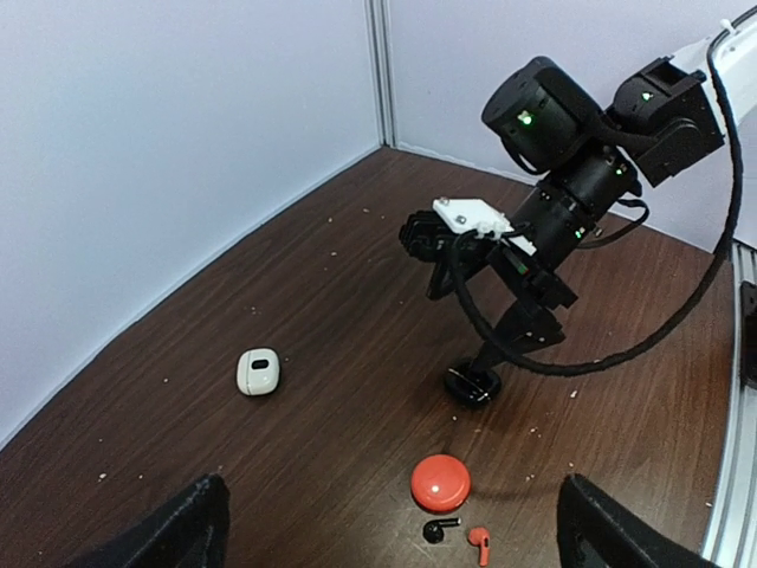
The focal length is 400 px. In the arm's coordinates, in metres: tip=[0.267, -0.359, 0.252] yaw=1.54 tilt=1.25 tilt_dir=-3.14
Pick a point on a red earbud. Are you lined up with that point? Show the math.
Red earbud: pixel (479, 535)
Going straight down, the gripper lands: below the image
Error right in the image: about 0.050 m
Error up in the image: about 0.040 m
Image right, in the arm's axes = (cos(yaw), sin(yaw)) = (cos(1.54), sin(1.54)) = (0.031, 1.000)
Image up, in the arm's axes = (-sin(yaw), cos(yaw)) = (-1.000, 0.031)
Move = error right * image right + error up * image up = 0.050 * (0.031, 1.000) + 0.040 * (-1.000, 0.031) = (-0.038, 0.051) m
Goal = tip + move = (0.267, -0.359) + (-0.038, 0.051) = (0.229, -0.308) m
Distance to move = sqrt((-0.038)^2 + 0.051^2) = 0.064 m
Lined up (within 0.02 m)? 0.064 >= 0.02, so no
